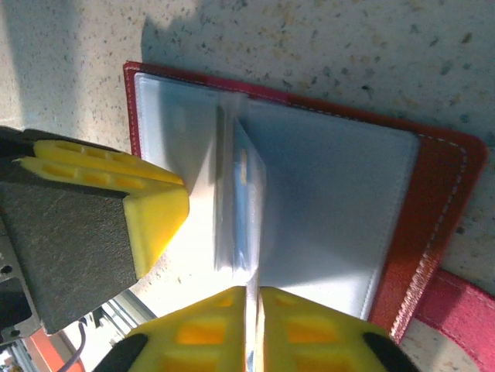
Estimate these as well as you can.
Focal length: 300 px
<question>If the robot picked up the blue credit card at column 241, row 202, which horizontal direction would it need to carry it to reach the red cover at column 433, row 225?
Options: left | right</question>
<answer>right</answer>
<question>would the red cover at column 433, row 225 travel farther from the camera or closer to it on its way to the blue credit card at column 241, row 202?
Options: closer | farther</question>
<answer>farther</answer>
